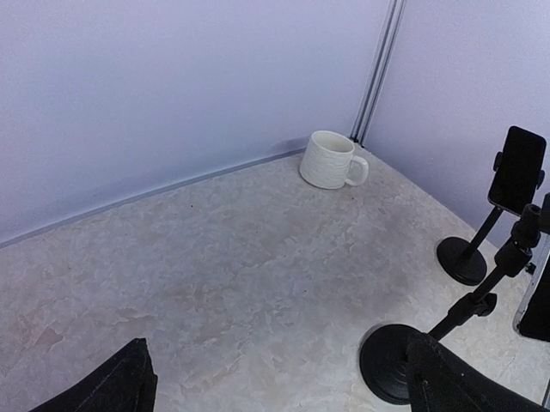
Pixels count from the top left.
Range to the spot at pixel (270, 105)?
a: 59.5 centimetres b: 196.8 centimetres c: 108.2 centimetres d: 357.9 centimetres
a
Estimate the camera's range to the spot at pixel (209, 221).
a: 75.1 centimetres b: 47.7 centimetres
b
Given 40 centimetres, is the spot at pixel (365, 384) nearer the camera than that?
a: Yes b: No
a
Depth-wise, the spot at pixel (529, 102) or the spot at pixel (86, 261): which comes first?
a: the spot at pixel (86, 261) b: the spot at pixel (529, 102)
a
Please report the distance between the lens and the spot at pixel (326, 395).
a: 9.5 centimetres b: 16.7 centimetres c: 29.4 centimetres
c
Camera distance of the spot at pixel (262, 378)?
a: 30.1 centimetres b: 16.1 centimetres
a
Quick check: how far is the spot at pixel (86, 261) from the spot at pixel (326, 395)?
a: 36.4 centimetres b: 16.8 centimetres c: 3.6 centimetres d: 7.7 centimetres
a
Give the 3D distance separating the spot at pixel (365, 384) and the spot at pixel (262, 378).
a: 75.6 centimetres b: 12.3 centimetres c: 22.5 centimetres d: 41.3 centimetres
b
